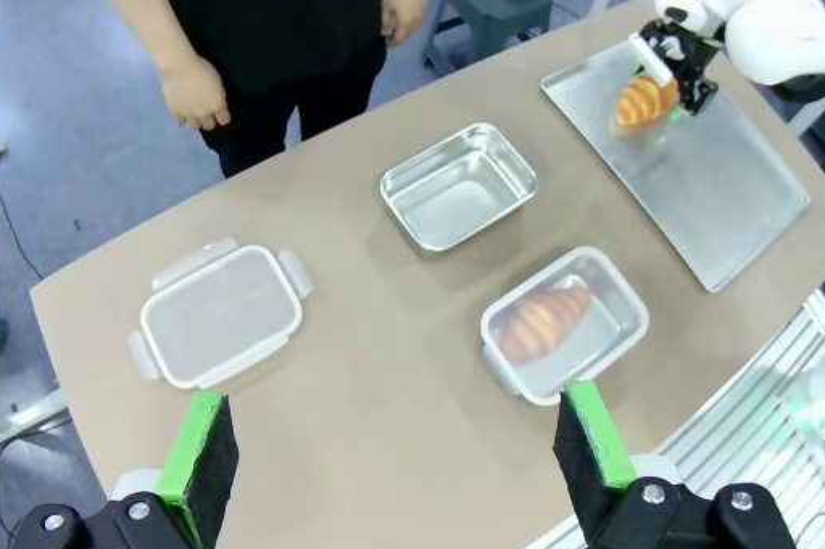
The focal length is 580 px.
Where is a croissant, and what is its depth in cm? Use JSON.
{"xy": [545, 319], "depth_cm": 66.2}
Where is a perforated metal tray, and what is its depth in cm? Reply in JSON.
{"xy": [716, 190], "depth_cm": 80.7}
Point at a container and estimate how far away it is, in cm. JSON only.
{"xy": [616, 319], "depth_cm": 70.3}
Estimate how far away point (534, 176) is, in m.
0.733
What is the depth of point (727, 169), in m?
0.825
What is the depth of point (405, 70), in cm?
201.1
